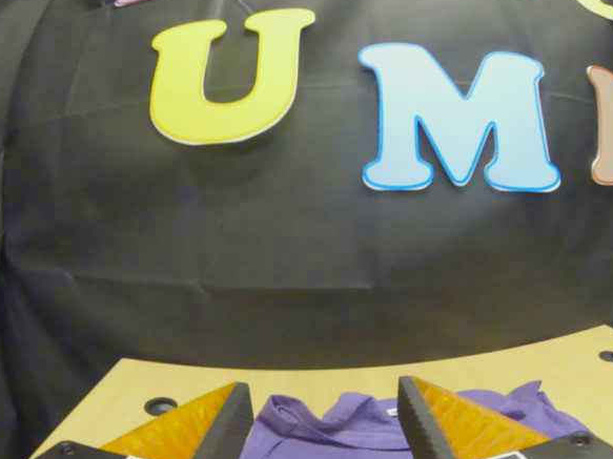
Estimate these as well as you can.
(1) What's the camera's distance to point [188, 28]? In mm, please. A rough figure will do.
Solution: Approximately 619 millimeters.
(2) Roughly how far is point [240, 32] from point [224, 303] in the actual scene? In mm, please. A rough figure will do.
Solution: About 655 millimeters, straight-line.
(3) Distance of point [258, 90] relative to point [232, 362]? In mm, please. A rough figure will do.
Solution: It comes to 624 millimeters.
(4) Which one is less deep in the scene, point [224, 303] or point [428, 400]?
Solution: Going with point [428, 400].
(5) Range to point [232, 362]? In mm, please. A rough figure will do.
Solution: Looks like 633 millimeters.
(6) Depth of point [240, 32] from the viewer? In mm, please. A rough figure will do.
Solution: I'd say 613 millimeters.
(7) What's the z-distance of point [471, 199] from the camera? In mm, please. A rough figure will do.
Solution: 565 millimeters from the camera.
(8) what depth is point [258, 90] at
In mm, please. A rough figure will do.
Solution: About 605 millimeters.
